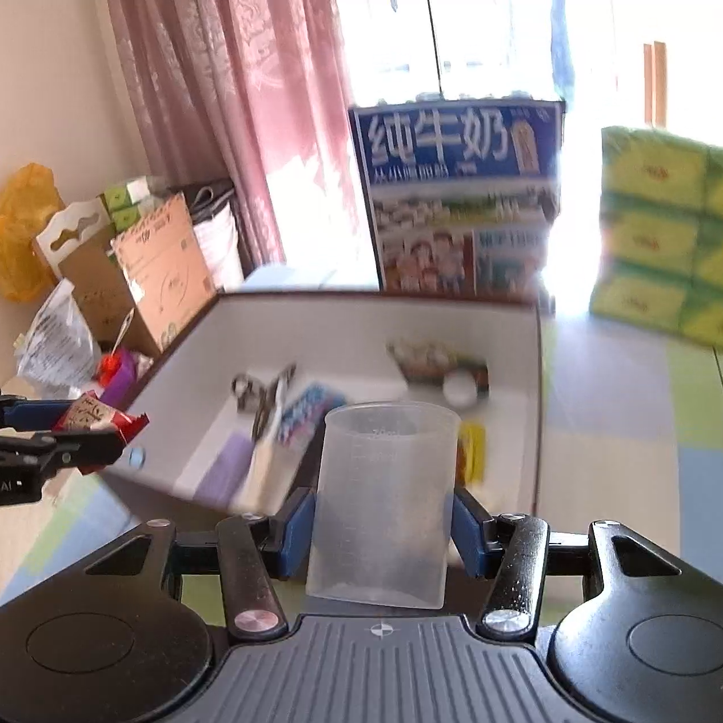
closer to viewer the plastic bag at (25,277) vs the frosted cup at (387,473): frosted cup
